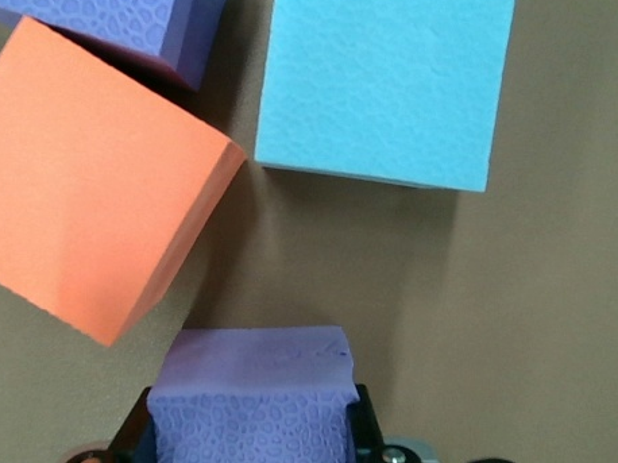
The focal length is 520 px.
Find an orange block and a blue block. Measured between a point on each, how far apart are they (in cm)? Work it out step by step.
Orange block: pixel (77, 186), depth ≈ 13.0 cm
Blue block: pixel (391, 20), depth ≈ 12.7 cm
Difference in the image plane ≈ 8.8 cm
Depth difference = 13.0 − 12.7 = 0.3 cm
Total distance = √(difference in the image plane² + depth difference²) = √(8.8² + 0.3²) = 8.8 cm
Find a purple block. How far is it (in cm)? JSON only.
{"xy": [246, 402], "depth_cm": 13.5}
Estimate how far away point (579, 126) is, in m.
0.189
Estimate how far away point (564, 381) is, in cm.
19.7
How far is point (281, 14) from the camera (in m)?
0.126
